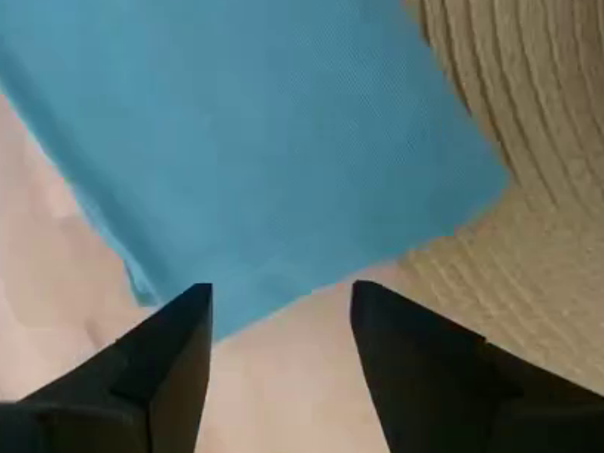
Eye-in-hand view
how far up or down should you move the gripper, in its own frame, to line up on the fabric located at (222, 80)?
Up by 0.047 metres

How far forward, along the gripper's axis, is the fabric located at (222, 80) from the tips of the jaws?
About 0.055 metres

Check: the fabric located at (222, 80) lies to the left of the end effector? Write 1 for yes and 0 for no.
1

